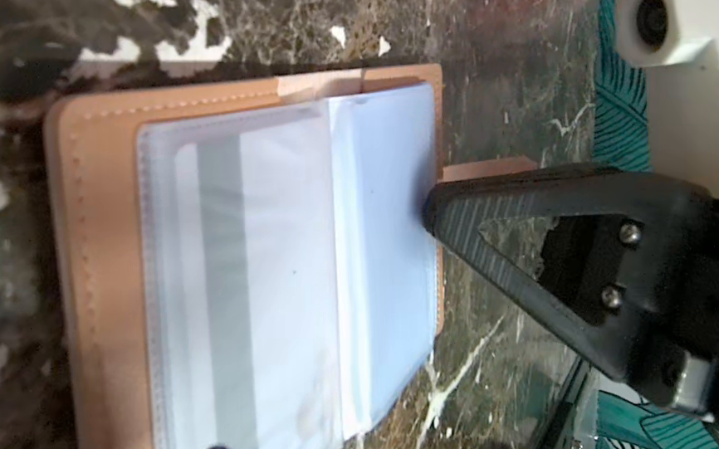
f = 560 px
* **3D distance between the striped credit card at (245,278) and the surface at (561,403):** 46.4 centimetres
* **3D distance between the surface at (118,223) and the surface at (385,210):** 9.8 centimetres
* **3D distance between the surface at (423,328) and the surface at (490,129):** 12.3 centimetres
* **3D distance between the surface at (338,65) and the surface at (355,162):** 2.9 centimetres
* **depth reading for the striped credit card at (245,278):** 12.5 centimetres
